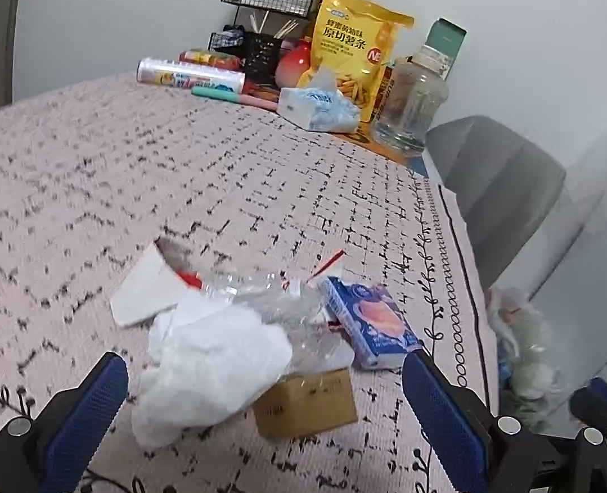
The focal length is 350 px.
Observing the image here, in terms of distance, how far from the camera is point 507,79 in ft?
2.752

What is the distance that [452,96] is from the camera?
91.9 cm

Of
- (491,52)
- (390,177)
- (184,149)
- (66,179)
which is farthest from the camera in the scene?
(491,52)

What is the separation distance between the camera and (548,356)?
84.2cm

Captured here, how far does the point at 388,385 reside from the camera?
0.689ft

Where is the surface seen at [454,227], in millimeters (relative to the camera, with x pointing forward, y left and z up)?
(465, -218, 28)

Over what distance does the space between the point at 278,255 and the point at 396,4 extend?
0.951 meters

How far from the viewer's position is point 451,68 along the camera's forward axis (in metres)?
0.874

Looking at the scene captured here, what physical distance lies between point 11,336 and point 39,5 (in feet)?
5.755

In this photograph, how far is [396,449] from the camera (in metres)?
0.173

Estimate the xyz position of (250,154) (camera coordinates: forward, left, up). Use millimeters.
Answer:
(415, 65, 115)

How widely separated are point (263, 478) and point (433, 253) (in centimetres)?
30.8

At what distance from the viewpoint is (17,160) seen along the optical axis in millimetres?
256

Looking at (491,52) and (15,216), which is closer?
(15,216)

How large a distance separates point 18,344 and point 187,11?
119.7cm

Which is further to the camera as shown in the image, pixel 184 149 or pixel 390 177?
pixel 390 177

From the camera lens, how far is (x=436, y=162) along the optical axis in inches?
37.84

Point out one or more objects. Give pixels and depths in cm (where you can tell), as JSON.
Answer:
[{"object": "clear jar", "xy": [413, 106]}, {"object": "white paper scrap", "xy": [145, 292], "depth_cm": 17.1}, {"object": "yellow snack bag", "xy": [356, 50], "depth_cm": 66.8}, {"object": "blue tissue pack", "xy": [373, 328], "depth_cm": 20.8}, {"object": "small brown cardboard box", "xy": [306, 404], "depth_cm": 12.9}, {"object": "crumpled white tissue", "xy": [207, 376], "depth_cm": 12.3}]
